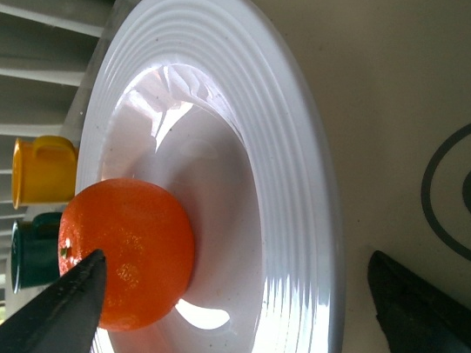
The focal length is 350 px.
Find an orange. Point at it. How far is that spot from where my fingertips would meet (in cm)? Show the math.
Where the fingertips would meet: pixel (236, 260), depth ~ 10.0 cm
Orange: pixel (126, 217), depth ~ 14.8 cm
Ahead = object depth - fingertip depth = 14.8 - 10.0 = 4.8 cm
Right of the fingertips ~ -4.3 cm
Down from the fingertips ~ -0.8 cm
Total distance = sqrt(ahead**2 + right**2 + down**2) = sqrt(4.8**2 + (-4.3)**2 + (-0.8)**2) = 6.5 cm
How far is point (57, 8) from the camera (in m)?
0.303
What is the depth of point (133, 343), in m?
0.188
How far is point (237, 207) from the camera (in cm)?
14.4
